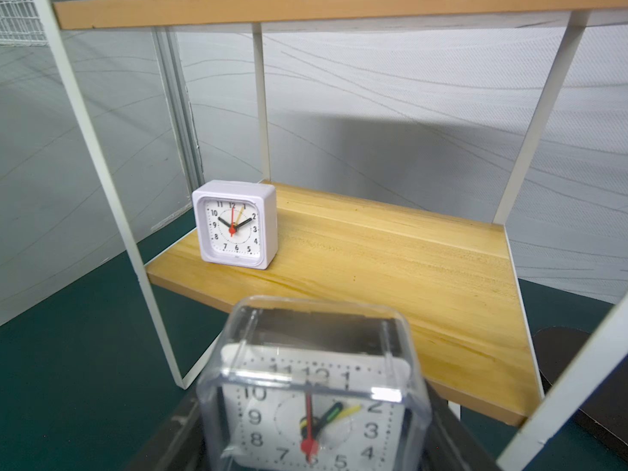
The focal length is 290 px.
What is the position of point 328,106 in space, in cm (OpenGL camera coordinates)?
(2.5, 20.6, -49.4)

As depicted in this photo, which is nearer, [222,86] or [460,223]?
[460,223]

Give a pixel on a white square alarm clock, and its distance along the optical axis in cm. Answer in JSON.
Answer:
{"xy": [235, 224], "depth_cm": 22.6}

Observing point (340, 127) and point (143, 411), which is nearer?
point (143, 411)

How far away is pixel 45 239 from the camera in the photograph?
1.487ft

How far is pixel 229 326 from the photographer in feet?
0.277

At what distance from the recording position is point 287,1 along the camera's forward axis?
11.1 centimetres

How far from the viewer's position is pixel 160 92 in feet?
1.882

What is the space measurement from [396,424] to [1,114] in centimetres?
57.7

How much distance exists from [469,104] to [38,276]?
0.710 m

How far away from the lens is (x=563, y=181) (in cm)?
40.9

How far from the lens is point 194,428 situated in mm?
67

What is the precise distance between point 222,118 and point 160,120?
0.422ft

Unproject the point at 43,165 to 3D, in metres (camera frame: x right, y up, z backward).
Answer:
(-0.419, 0.102, -0.430)

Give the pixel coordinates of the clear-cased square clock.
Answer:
[311, 400]

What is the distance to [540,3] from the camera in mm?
87

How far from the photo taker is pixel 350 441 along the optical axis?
0.078 meters

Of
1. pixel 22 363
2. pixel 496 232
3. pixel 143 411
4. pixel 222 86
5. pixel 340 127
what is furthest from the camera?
pixel 222 86

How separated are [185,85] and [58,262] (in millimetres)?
394
